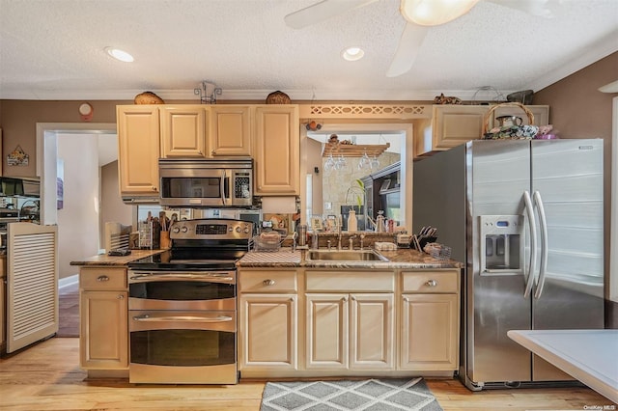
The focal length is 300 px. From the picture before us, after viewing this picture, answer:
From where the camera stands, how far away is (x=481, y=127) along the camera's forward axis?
266cm

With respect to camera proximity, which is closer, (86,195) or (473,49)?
(473,49)

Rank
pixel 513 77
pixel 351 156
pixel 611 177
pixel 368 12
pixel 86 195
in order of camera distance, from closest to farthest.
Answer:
pixel 368 12 < pixel 611 177 < pixel 513 77 < pixel 351 156 < pixel 86 195

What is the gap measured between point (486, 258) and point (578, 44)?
5.43ft

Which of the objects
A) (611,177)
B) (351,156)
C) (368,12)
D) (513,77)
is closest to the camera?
(368,12)

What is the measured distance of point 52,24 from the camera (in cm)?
191

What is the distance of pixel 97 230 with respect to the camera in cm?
578

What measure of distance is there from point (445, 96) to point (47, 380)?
4.09 meters

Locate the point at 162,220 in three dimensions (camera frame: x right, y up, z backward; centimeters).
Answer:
(-138, -14, -284)

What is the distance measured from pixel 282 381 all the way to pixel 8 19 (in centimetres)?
298

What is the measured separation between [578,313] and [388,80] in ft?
7.51

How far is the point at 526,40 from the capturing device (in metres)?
2.08

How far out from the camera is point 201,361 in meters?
2.16

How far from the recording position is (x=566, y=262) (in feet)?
6.82

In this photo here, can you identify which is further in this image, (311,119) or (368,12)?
(311,119)

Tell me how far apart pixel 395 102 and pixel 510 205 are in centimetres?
146

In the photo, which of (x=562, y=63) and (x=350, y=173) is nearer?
(x=562, y=63)

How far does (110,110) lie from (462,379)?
3.89 m

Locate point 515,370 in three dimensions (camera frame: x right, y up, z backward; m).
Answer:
(1.45, -1.16, -2.12)

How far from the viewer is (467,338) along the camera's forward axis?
7.08ft

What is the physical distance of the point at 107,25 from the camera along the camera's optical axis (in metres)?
1.92

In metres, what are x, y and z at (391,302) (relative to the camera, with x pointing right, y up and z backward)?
(0.60, -0.71, -2.20)

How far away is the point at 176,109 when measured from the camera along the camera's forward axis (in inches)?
104
